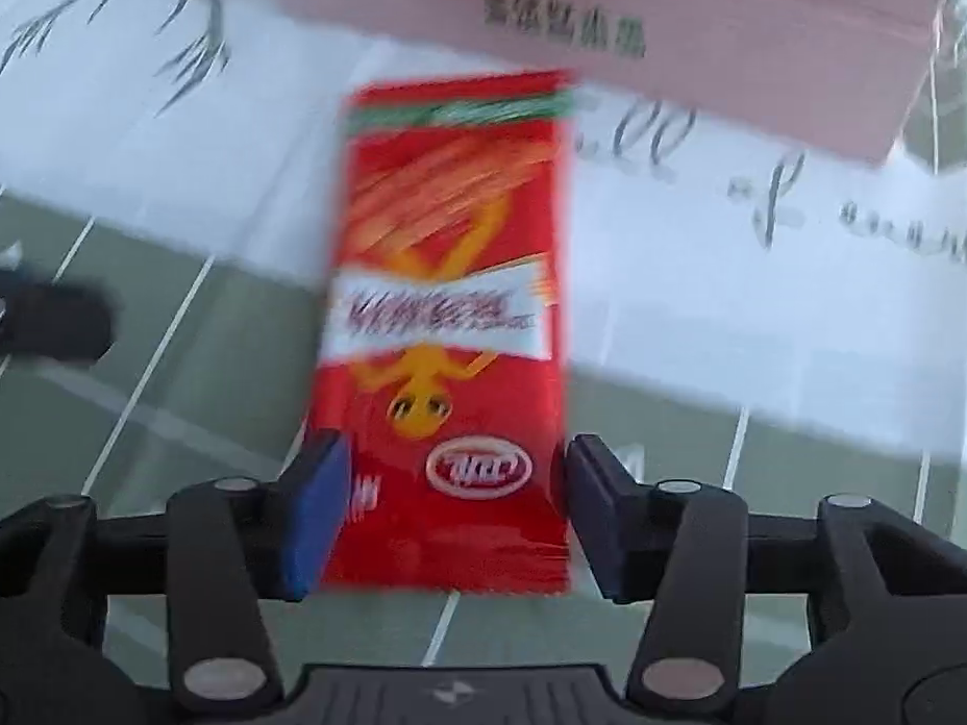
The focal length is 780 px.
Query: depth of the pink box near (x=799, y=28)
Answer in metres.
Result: That's 0.176 m.
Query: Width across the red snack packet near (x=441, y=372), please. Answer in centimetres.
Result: Looks like 5.6 cm.
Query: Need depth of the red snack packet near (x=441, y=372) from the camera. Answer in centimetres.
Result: Maybe 16.4 cm.
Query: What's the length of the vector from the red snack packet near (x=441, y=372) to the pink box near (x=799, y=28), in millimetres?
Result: I'd say 123 mm.
